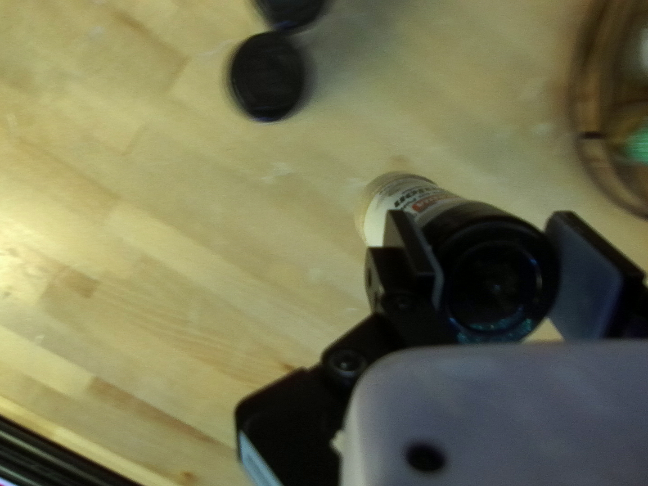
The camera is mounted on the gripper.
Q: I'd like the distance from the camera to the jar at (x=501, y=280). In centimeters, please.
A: about 12cm
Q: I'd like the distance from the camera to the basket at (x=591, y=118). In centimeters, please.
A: about 36cm
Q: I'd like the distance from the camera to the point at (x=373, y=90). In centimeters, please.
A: about 35cm
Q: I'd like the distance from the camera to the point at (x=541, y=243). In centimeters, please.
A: about 14cm
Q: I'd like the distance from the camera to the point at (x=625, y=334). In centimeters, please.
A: about 11cm
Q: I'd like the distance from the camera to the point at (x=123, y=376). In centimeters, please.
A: about 39cm
